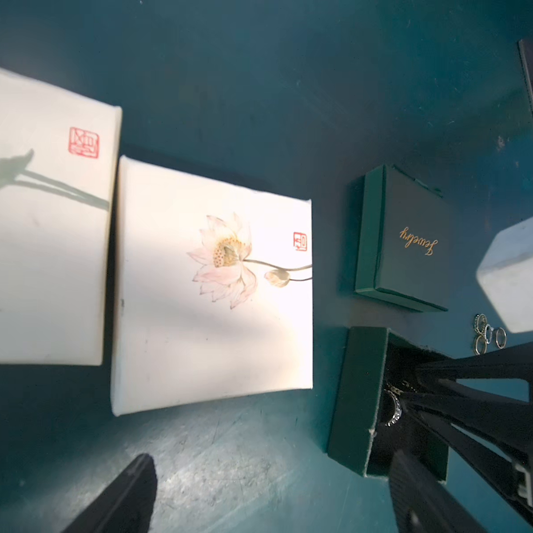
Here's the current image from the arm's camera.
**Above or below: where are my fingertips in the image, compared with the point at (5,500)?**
In the image, the fingertips are above the point at (5,500).

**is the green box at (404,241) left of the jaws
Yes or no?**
No

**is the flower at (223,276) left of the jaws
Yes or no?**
Yes

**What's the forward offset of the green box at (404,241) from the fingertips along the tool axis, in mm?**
About 133mm, forward only.

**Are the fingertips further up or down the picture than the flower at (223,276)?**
In the picture, the fingertips appear further down.

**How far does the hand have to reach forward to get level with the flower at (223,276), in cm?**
Approximately 5cm.

